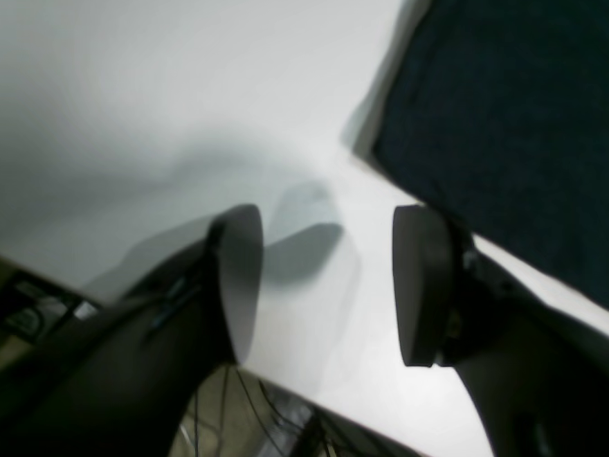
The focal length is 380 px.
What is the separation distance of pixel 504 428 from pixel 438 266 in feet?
0.113

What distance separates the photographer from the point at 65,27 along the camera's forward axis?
117 mm

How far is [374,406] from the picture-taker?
0.133m

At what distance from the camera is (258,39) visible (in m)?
0.132

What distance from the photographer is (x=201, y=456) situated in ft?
2.626

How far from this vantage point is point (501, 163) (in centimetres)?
15.4

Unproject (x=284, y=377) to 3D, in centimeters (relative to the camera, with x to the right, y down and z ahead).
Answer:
(-0.6, 5.0, 12.7)

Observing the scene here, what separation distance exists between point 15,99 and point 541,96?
7.72 inches

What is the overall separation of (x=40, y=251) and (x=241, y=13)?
9.8cm

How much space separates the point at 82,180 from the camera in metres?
0.115

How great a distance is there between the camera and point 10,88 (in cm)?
11.2

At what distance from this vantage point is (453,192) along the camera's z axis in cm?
14.8

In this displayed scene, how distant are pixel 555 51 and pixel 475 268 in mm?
149

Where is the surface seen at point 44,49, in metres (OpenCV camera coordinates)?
(-0.075, -0.052, 0.115)

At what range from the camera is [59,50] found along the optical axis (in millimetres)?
116

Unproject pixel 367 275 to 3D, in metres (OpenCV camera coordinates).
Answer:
(0.023, 0.017, 0.136)

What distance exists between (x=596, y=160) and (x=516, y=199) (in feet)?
0.175

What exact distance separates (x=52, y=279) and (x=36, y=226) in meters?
0.016
